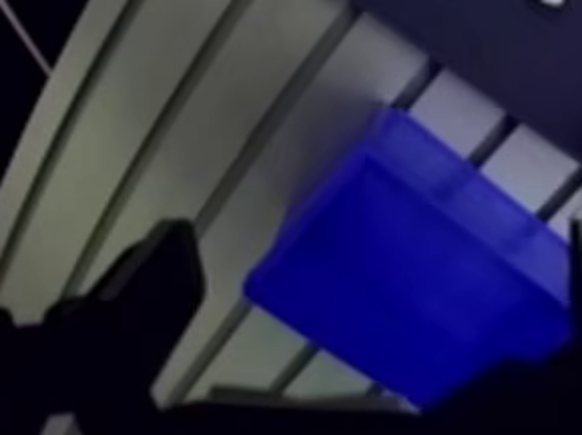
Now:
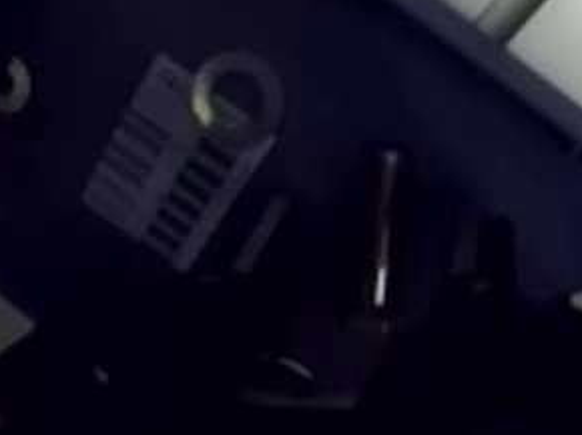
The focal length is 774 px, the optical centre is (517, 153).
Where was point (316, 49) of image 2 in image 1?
out of view
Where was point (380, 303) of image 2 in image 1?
out of view
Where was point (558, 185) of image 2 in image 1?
out of view
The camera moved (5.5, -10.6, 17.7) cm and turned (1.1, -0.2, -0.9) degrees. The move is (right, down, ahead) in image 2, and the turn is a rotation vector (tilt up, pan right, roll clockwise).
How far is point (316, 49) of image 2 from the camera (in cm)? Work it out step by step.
In image 1: out of view, so can't triangulate
Depth by eye ≈ 17.0 cm
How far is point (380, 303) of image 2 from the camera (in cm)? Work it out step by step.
In image 1: out of view, so can't triangulate
Depth by eye ≈ 18.1 cm
